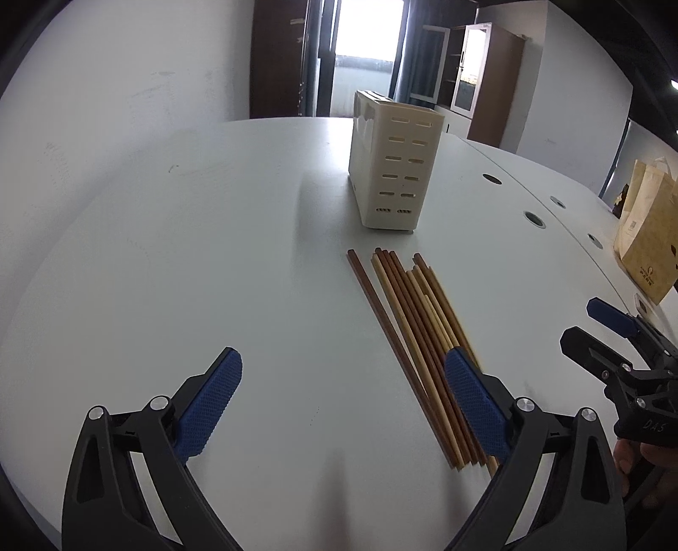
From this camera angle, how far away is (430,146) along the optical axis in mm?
231

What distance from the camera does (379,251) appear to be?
0.813 ft

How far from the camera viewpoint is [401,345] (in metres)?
0.179

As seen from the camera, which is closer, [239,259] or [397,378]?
[397,378]

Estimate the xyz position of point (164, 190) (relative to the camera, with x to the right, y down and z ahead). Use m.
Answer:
(-0.275, -0.138, 0.316)

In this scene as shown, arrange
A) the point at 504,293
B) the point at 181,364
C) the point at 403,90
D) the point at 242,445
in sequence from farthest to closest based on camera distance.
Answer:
the point at 403,90 > the point at 504,293 > the point at 181,364 > the point at 242,445

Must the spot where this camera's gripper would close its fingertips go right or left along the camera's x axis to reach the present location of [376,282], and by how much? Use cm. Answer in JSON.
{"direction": "right", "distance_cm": 3.0}

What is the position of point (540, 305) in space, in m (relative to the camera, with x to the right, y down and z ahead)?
(0.209, 0.027, 0.216)

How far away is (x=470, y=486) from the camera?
0.104 metres

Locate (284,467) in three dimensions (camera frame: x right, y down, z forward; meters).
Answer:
(-0.032, 0.102, 0.113)

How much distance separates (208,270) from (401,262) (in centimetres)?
18.0

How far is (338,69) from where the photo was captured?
2.437 m

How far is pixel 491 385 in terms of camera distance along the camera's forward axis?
2.77 inches

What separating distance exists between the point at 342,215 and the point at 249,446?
248 millimetres

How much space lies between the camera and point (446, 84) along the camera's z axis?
2.119 m

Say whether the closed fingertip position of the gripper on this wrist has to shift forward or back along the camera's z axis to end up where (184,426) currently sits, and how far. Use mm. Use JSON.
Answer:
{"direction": "back", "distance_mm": 74}

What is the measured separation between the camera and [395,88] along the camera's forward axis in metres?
2.507

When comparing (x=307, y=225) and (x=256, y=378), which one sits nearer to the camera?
(x=256, y=378)

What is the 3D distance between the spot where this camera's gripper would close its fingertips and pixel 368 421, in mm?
51

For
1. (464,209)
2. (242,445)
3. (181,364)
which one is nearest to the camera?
(242,445)

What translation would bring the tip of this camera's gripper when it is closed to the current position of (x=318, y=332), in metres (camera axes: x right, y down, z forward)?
(-0.017, 0.002, 0.050)

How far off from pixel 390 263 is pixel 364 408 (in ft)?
0.444

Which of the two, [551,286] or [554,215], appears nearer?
[551,286]

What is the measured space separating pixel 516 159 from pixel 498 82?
5.707ft

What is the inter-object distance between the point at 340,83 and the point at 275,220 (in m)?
3.334

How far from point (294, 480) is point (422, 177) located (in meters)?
0.281

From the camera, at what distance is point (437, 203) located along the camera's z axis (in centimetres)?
33.6
